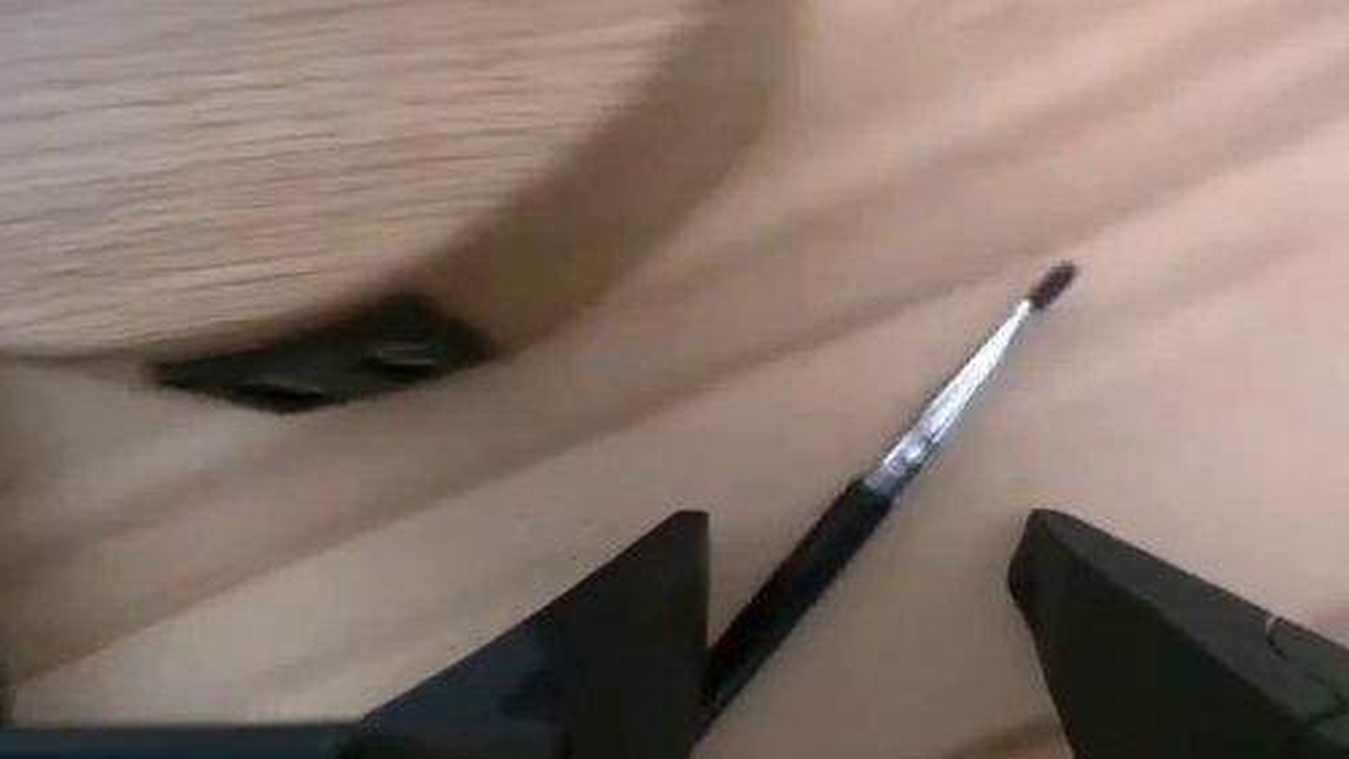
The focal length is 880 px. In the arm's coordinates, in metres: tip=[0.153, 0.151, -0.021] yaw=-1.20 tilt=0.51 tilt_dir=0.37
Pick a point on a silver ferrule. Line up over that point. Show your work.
Silver ferrule: at (895, 469)
Where the gripper would land: (879, 558)
Offset right in the picture ≈ 0.002 m
Offset up in the picture ≈ 0.011 m
Picture right, in the arm's axes = (cos(yaw), sin(yaw)) = (cos(-1.20), sin(-1.20)) = (0.362, -0.932)
Picture up, in the arm's axes = (-sin(yaw), cos(yaw)) = (0.932, 0.362)
Move = offset right × picture right + offset up × picture up = 0.002 × (0.362, -0.932) + 0.011 × (0.932, 0.362) = (0.011, 0.002) m
New position = tip + move = (0.153, 0.151) + (0.011, 0.002) = (0.164, 0.153) m
Length of the move = √(0.011² + 0.002²) = 0.011 m
Already lined up (within 0.02 m)? 0.011 < 0.02, so yes
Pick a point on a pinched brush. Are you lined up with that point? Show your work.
Pinched brush: at (836, 536)
Where the gripper would land: (879, 558)
Offset right in the picture ≈ -0.005 m
Offset up in the picture ≈ 0.003 m
Picture right, in the arm's axes = (cos(yaw), sin(yaw)) = (cos(-1.20), sin(-1.20)) = (0.362, -0.932)
Picture up, in the arm's axes = (-sin(yaw), cos(yaw)) = (0.932, 0.362)
Move = offset right × picture right + offset up × picture up = -0.005 × (0.362, -0.932) + 0.003 × (0.932, 0.362) = (0.001, 0.006) m
New position = tip + move = (0.153, 0.151) + (0.001, 0.006) = (0.154, 0.157) m
Length of the move = √(0.001² + 0.006²) = 0.006 m
Lined up (within 0.02 m)? 0.006 < 0.02, so yes
